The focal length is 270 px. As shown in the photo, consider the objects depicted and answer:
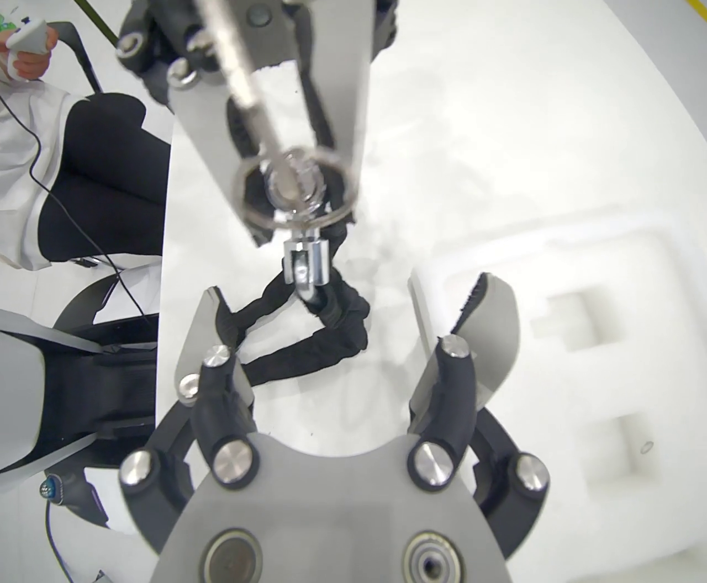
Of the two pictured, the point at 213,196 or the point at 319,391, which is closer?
the point at 319,391

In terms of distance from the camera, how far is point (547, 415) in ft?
0.540

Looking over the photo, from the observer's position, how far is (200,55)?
0.203ft

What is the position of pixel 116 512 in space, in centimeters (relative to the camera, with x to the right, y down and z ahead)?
(-45.4, 46.6, 47.4)

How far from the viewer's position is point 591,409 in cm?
16.1

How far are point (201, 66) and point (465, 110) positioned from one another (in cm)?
29.7

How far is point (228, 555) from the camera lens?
43mm

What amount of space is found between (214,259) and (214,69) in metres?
0.260

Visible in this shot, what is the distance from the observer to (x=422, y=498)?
0.165ft

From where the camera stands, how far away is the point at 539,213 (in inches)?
9.02

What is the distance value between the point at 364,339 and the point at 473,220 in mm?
149

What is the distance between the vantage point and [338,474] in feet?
0.179

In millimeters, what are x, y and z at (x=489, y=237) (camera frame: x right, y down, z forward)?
(132, -39, 234)

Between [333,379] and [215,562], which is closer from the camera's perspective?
[215,562]

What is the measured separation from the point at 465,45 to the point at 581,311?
0.327 metres

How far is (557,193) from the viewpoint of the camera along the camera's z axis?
0.754ft

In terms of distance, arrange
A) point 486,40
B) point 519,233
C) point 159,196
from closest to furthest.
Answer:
1. point 519,233
2. point 486,40
3. point 159,196
